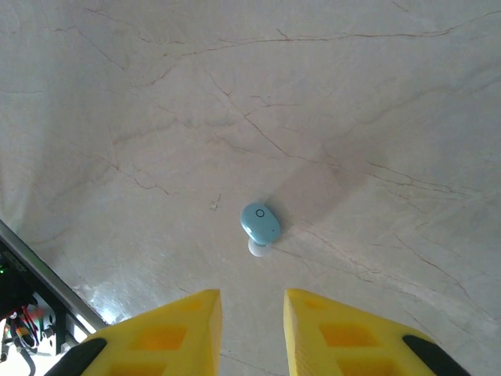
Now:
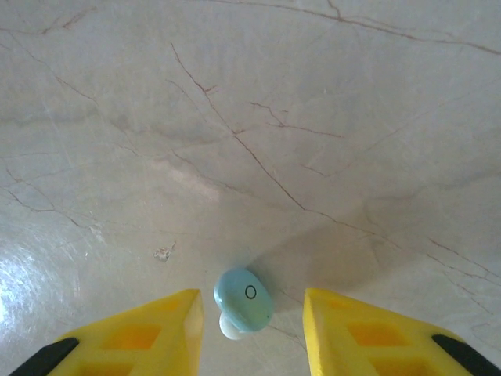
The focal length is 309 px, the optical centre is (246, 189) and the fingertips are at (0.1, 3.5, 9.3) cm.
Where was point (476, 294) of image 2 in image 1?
[410, 199]
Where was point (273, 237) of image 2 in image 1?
[274, 179]
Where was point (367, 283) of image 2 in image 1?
[337, 204]
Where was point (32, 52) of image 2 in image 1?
[147, 95]
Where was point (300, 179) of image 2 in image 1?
[283, 136]
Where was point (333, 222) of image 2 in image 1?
[307, 161]
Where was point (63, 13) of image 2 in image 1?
[161, 71]
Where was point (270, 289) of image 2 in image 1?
[278, 219]
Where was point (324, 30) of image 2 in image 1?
[281, 47]
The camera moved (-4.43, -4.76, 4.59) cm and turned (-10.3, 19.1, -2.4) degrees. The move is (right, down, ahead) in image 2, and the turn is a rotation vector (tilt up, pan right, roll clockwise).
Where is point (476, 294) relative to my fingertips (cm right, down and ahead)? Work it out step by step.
Match in image 1: (410, 199)
Lens distortion: small
Without the rotation = (410, 199) rotated by (10.3, -19.1, 2.4) degrees = (295, 149)
Shift in x = 295 - 476 = -181 px
Pixels from centre = 295 - 246 = 49 px
Depth = (focal length · move right - pixels from centre · move ahead) / shift = (309 · (-4.43) - 49 · 4.59) / (-181) = (-1368.87 - 224.91) / (-181) = -1593.78 / (-181) = 8.8 cm
Right of the camera ≈ 6.7 cm
Down from the camera ≈ 3.1 cm
From the fingertips = (right, down, depth) - fingertips = (6.7, 3.1, 8.8) - (0.1, 3.5, 9.3) = (6.6, -0.4, -0.5) cm
Between the fingers? no
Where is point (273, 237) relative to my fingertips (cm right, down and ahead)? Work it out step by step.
Match in image 1: (274, 179)
Lens distortion: small
Without the rotation = (274, 179) rotated by (10.3, -19.1, 2.4) degrees = (170, 120)
Shift in y = 120 - 237 = -117 px
Pixels from centre = 120 - 189 = -69 px
Depth = (focal length · move down - pixels from centre · move ahead) / shift = (309 · (-4.76) - (-69) · 4.59) / (-117) = (-1470.84 - (-316.71)) / (-117) = -1154.13 / (-117) = 9.9 cm
Right of the camera = (x - centre x) · depth / focal length = (273 - 246) · 9.9 / 309 = 0.9 cm
Down from the camera = (y - centre y) · depth / focal length = (237 - 189) · 9.9 / 309 = 1.5 cm
From the fingertips = (right, down, depth) - fingertips = (0.9, 1.5, 9.9) - (0.1, 3.5, 9.3) = (0.8, -2.0, 0.6) cm
Between the fingers? maybe
